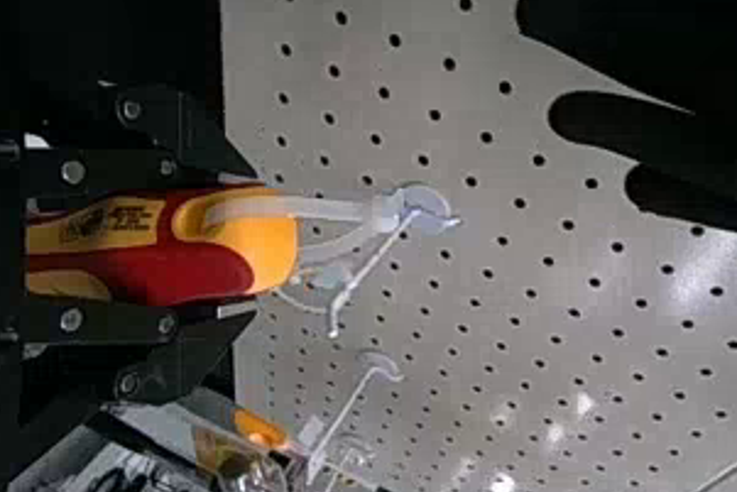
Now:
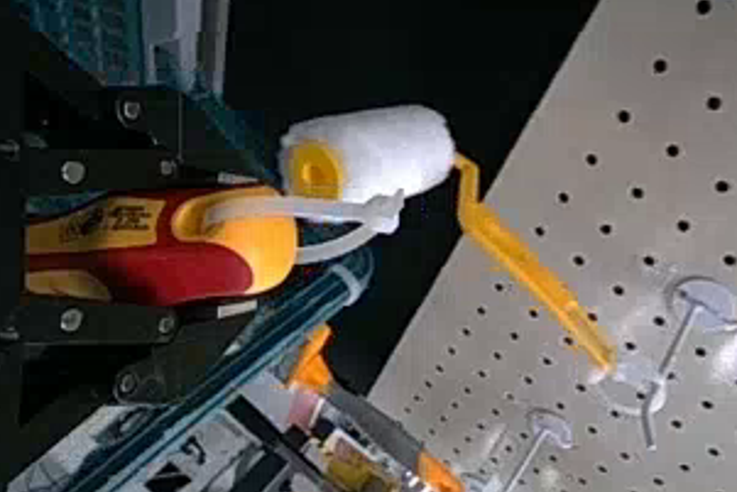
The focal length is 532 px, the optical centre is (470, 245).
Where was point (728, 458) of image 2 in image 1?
[513, 348]
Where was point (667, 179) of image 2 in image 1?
[343, 99]
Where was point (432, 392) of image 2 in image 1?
[278, 363]
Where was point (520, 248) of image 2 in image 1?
hidden
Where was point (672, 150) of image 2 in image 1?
[338, 71]
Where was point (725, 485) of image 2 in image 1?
[523, 375]
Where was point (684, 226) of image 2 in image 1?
[376, 139]
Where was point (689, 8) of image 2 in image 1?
out of view
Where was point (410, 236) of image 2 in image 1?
hidden
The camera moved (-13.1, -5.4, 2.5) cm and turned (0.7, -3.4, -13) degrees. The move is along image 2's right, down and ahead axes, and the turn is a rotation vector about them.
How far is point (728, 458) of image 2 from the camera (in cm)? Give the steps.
In image 1: (513, 348)
Lens distortion: small
Corrected for the turn = (513, 348) rotated by (-0.7, 3.4, 13) degrees = (520, 366)
Parallax in x = 520 - 728 = -208 px
Pixels from centre = 520 - 470 = 50 px
Depth = (focal length * move right - pixels from centre * move ahead) / parallax = (532 * (-13.1) - 50 * 2.5) / (-208) = (-6969.2 - 125) / (-208) = -7094.2 / (-208) = 34.1 cm
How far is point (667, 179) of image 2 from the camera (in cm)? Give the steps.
In image 1: (343, 99)
Lens distortion: small
Corrected for the turn = (343, 99) rotated by (-0.7, 3.4, 13) degrees = (411, 86)
Parallax in x = 411 - 667 = -256 px
Pixels from centre = 411 - 470 = -59 px
Depth = (focal length * move right - pixels from centre * move ahead) / parallax = (532 * (-13.1) - (-59) * 2.5) / (-256) = (-6969.2 - (-147.5)) / (-256) = -6821.7 / (-256) = 26.6 cm
